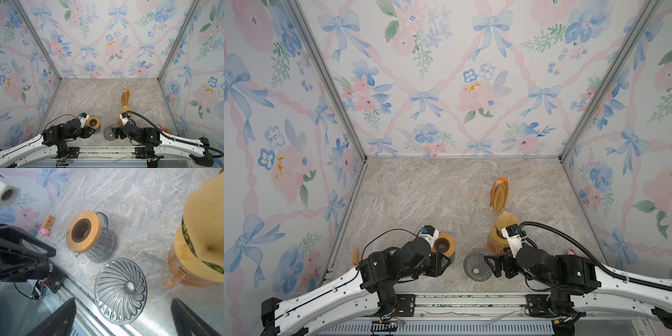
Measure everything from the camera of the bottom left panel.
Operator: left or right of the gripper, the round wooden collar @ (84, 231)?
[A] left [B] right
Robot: A
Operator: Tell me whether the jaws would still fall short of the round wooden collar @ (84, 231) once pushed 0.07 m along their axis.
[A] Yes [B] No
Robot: A
